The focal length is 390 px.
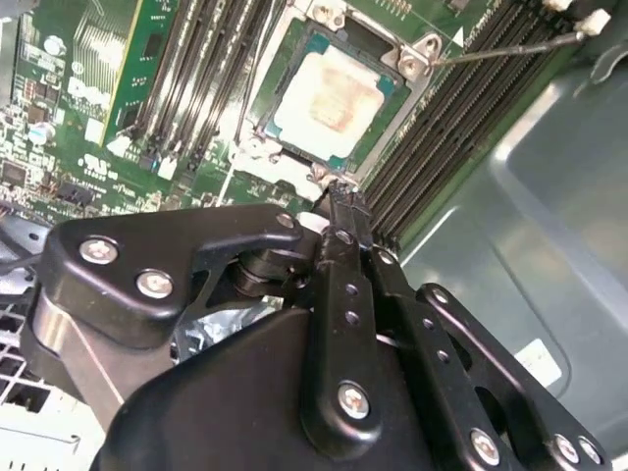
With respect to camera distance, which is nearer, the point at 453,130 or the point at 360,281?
the point at 360,281

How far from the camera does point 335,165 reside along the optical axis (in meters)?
0.207

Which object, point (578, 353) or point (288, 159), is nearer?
point (578, 353)

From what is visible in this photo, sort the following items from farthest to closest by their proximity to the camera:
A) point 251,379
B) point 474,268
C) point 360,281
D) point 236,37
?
1. point 474,268
2. point 236,37
3. point 360,281
4. point 251,379

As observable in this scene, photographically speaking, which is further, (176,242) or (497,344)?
(497,344)

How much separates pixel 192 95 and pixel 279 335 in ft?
0.483

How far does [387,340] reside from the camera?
93mm

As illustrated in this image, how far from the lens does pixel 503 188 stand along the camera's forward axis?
0.640ft

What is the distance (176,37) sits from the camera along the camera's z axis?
16.9cm

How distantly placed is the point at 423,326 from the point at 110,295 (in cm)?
6.7

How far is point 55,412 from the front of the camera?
218 millimetres

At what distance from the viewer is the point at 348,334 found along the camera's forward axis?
0.077 metres

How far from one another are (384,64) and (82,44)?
0.447ft

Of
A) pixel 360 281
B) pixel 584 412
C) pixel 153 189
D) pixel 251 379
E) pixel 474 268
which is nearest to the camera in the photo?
pixel 251 379

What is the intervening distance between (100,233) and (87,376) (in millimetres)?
26

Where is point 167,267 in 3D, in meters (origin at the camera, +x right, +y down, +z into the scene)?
(-0.028, 0.006, 0.075)

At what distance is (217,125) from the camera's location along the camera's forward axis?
0.641 ft

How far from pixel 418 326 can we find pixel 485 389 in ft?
0.088

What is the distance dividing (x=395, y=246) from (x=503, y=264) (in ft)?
0.227

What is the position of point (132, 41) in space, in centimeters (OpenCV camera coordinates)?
(-6.7, -7.1, 14.3)

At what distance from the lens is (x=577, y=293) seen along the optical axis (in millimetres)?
141

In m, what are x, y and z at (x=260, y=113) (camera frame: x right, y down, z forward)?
(-0.025, -0.059, 0.190)

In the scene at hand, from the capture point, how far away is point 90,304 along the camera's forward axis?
2.54 inches
